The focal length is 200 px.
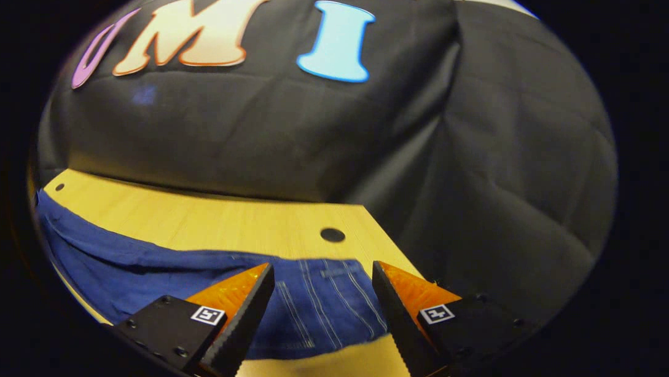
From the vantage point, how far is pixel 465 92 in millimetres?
484

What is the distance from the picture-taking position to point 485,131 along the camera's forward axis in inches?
18.53

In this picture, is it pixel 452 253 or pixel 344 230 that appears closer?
pixel 344 230

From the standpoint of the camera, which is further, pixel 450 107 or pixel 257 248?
pixel 450 107

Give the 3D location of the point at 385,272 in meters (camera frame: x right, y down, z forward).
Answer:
(0.037, 0.068, 0.124)

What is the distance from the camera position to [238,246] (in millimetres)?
302

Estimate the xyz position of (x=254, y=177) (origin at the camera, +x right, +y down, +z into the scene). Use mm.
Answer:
(-175, -26, 401)

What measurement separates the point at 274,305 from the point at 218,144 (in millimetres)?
341

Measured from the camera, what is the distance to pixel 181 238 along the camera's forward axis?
0.864 feet

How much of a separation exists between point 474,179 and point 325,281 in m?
0.570

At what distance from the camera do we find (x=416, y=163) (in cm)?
58.6

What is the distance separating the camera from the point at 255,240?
33.3cm

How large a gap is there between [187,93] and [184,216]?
288 mm

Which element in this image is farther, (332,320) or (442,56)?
(442,56)

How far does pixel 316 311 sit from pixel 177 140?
43.1cm

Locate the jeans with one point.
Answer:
(134, 268)

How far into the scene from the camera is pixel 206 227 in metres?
0.316

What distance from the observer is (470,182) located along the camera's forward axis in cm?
53.7
